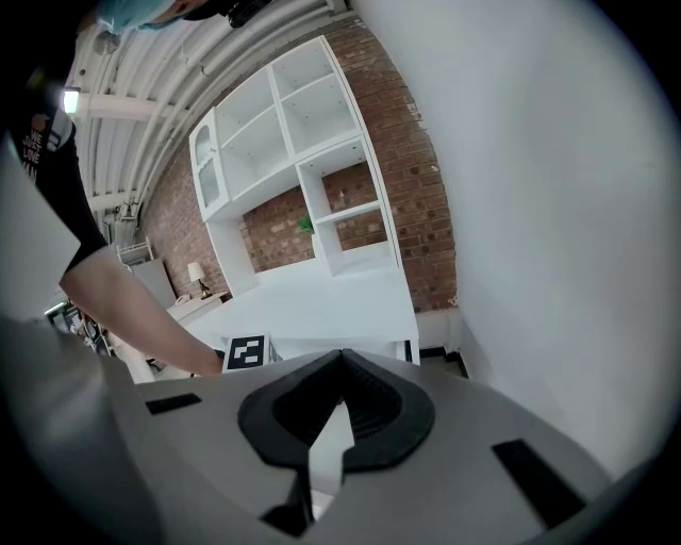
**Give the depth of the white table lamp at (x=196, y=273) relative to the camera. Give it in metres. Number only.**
1.295

